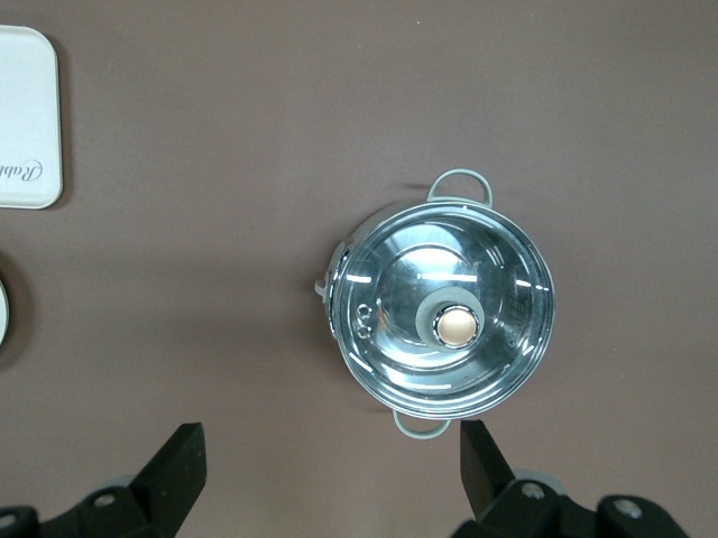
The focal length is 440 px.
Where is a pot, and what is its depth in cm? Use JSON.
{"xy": [438, 291], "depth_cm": 43.6}
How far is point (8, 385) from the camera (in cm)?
58.7
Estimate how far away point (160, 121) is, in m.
0.55
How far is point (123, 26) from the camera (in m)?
0.54
